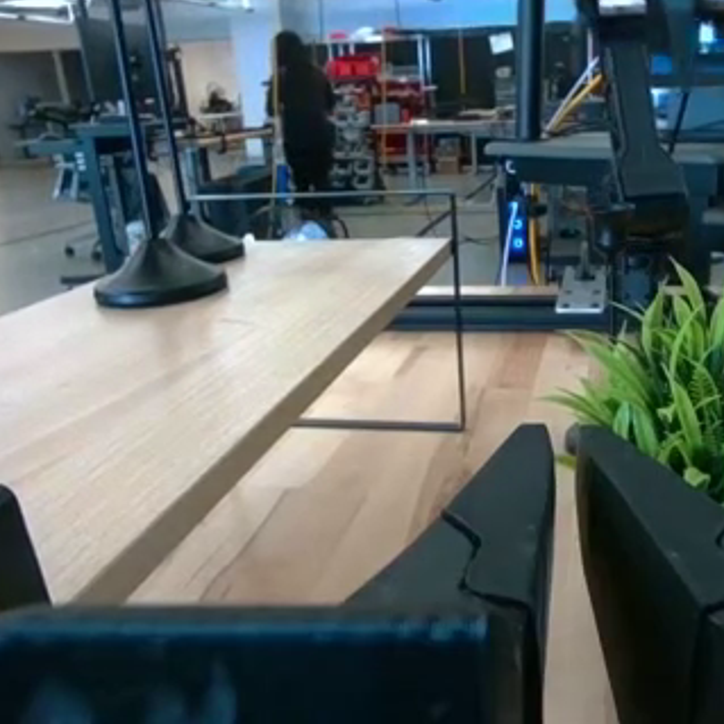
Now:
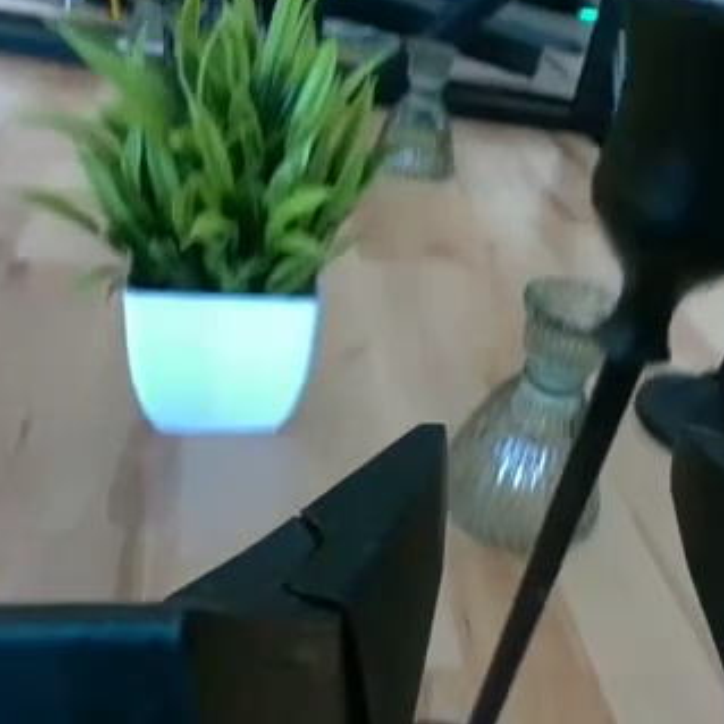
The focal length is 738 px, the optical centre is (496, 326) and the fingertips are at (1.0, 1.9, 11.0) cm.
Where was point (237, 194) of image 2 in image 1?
[703, 447]
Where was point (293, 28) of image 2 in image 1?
out of view
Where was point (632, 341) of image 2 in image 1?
out of view
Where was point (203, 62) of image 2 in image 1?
[674, 353]
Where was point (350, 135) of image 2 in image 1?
out of view
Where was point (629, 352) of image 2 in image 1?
out of view
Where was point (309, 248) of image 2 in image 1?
out of view
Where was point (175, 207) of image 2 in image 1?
[657, 461]
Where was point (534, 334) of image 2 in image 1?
out of view
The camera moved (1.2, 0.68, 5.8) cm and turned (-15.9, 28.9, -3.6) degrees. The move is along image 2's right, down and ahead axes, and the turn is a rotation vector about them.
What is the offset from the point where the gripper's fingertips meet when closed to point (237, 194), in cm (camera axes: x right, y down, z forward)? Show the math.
Match in image 1: (703, 447)
Lens distortion: small
Corrected for the turn = (703, 447) rotated by (15.9, -28.9, 3.6) degrees = (319, 237)
Disparity in x = 319 - 237 = 82 px
Pixels from centre = 319 - 496 = -177 px
Depth = (focal length * move right - pixels from centre * move ahead) / disparity = (738 * 1.2 - (-177) * 5.8) / 82 = (885.6 - (-1026.6)) / 82 = 1912.2 / 82 = 23.3 cm
Right of the camera = (x - centre x) * depth / focal length = (237 - 496) * 23.3 / 738 = -8.2 cm
Down from the camera = (y - centre y) * depth / focal length = (194 - 326) * 23.3 / 738 = -4.2 cm
From the fingertips = (right, down, depth) - fingertips = (-8.2, -4.2, 23.3) - (1.0, 1.9, 11.0) = (-9.2, -6.1, 12.3) cm
Between the fingers? no
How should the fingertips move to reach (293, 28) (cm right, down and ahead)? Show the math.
Match in image 1: out of view, so can't triangulate
Depth ~ 23.5 cm
Right of the camera = (x - centre x) * depth / focal length = (293 - 496) * 23.5 / 738 = -6.5 cm
Down from the camera = (y - centre y) * depth / focal length = (28 - 326) * 23.5 / 738 = -9.5 cm
From the fingertips = (right, down, depth) - fingertips = (-6.5, -9.5, 23.5) - (1.0, 1.9, 11.0) = (-7.5, -11.4, 12.5) cm
Between the fingers? no
